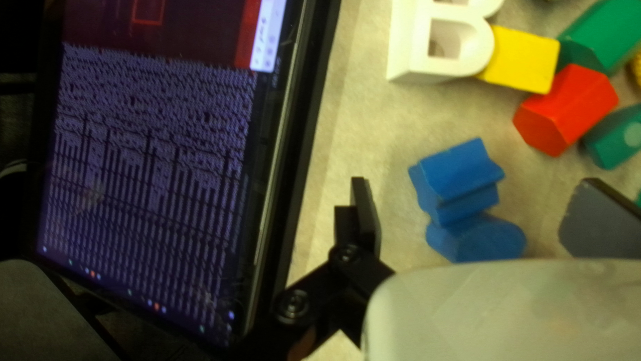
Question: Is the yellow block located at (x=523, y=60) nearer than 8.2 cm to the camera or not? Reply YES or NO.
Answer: NO.

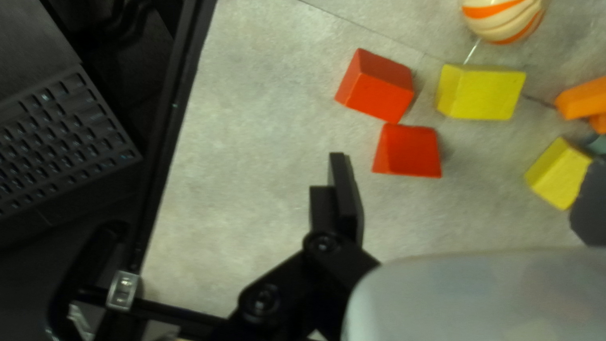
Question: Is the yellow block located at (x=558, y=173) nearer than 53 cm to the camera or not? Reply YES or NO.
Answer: YES.

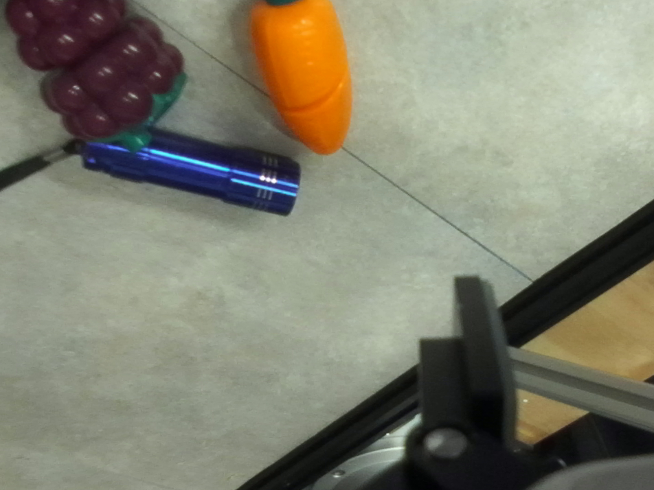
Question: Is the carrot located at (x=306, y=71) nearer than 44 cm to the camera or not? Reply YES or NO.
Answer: YES.

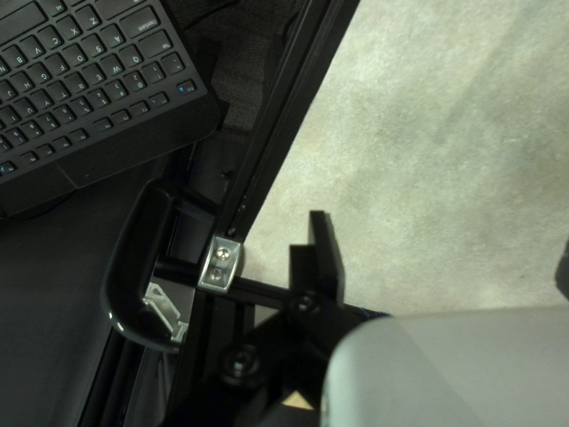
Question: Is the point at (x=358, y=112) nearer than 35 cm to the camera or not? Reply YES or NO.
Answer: YES.

